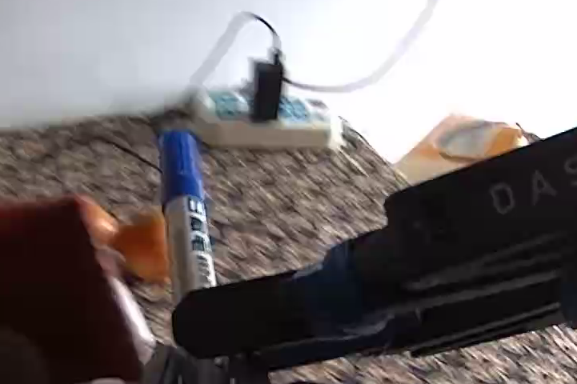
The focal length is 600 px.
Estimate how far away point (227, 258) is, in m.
0.51
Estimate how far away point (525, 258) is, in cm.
10.4
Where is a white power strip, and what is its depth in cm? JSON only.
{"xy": [222, 112], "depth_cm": 70.2}
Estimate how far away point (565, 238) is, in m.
0.10
